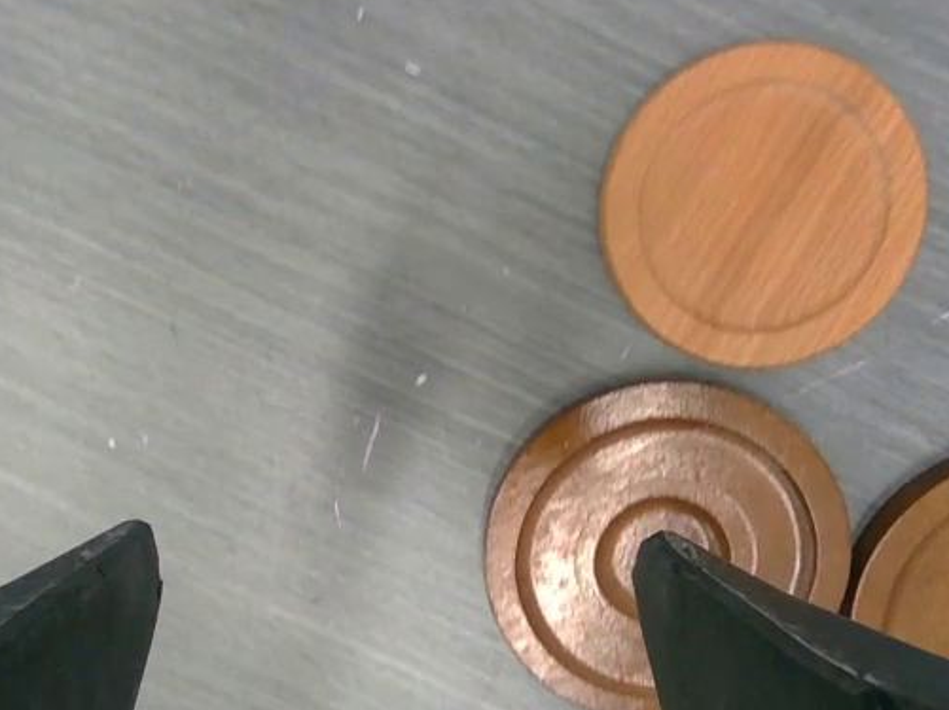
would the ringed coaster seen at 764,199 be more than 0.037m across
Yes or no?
Yes

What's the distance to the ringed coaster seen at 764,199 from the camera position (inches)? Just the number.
9.0

